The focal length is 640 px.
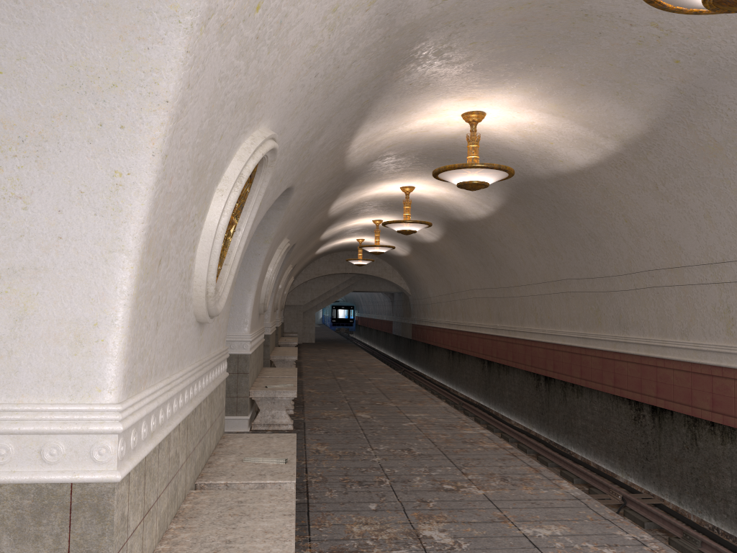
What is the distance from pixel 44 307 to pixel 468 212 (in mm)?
11860

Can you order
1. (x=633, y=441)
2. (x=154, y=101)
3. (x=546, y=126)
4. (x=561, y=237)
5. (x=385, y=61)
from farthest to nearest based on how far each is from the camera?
1. (x=561, y=237)
2. (x=633, y=441)
3. (x=546, y=126)
4. (x=385, y=61)
5. (x=154, y=101)

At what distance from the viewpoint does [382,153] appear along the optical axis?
9164mm

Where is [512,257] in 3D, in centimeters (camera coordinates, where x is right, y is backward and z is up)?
(307, -1367, 41)

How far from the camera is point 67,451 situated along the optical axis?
215 centimetres

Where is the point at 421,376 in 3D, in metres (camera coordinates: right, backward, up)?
(2.05, -24.71, -3.86)

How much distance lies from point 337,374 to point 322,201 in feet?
20.0

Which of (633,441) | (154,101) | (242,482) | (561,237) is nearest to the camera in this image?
(154,101)

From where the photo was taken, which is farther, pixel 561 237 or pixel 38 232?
pixel 561 237

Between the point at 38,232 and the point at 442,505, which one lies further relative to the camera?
the point at 442,505

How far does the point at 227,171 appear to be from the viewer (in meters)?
3.34

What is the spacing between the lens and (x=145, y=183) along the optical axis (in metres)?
2.14

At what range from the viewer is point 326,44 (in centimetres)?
370

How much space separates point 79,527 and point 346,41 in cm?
308

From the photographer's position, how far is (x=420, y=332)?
26.0 meters

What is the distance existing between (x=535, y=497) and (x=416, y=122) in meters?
4.62

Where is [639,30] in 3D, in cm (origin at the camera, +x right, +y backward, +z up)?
(227, -536, 206)

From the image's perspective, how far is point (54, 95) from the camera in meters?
2.00

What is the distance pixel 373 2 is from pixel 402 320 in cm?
2701

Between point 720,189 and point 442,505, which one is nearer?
point 442,505

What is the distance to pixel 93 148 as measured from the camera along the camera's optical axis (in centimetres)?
208

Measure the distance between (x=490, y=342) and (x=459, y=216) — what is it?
13.2ft

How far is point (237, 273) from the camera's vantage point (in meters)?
5.45
